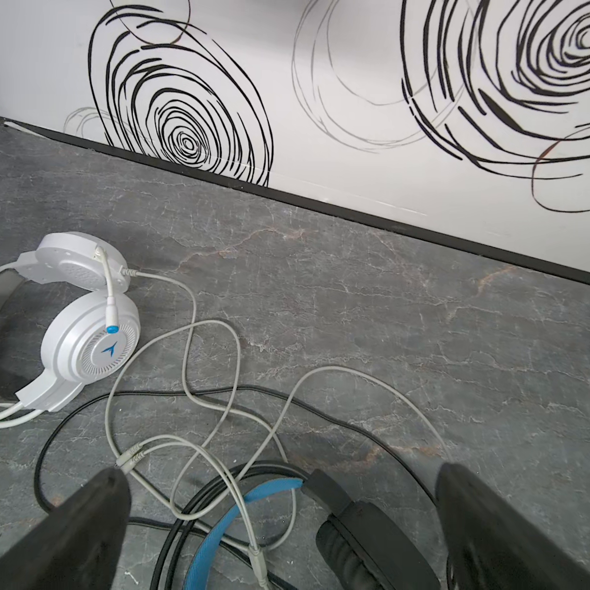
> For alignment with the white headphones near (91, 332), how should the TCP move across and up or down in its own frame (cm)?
Left by 17.0 cm, down by 7.8 cm.
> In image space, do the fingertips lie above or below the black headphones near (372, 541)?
Above.
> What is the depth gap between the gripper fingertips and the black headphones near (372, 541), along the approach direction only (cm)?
7.4 cm.
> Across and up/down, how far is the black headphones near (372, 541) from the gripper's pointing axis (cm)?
Right by 6.7 cm, down by 16.9 cm.
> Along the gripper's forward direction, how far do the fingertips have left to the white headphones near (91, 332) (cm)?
19.2 cm.
